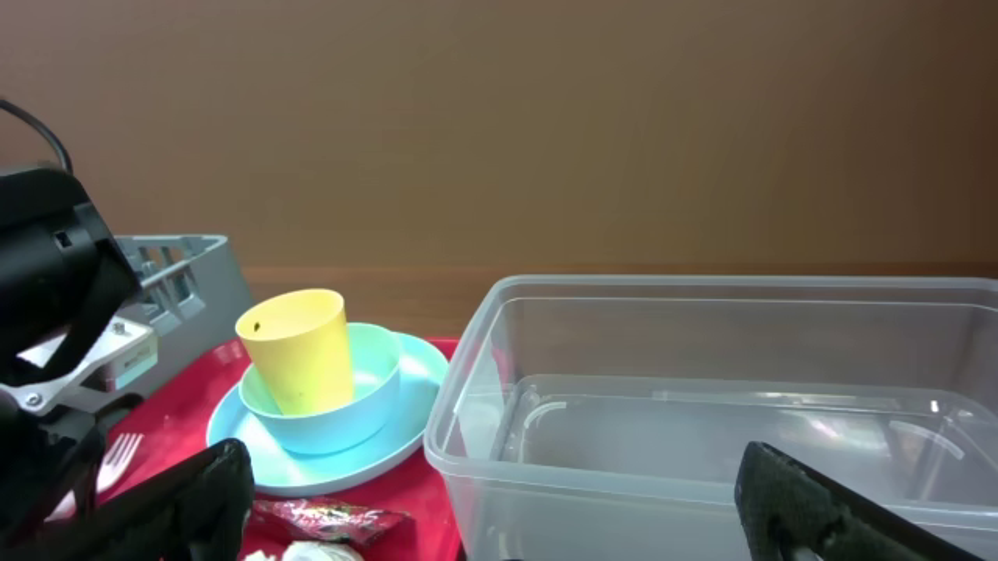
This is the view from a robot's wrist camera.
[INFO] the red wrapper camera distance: 29 centimeters
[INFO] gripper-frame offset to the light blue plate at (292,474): left by 13 centimeters, down by 18 centimeters, forward by 17 centimeters
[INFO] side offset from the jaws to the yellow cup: left by 15 centimeters
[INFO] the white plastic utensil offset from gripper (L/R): left by 28 centimeters
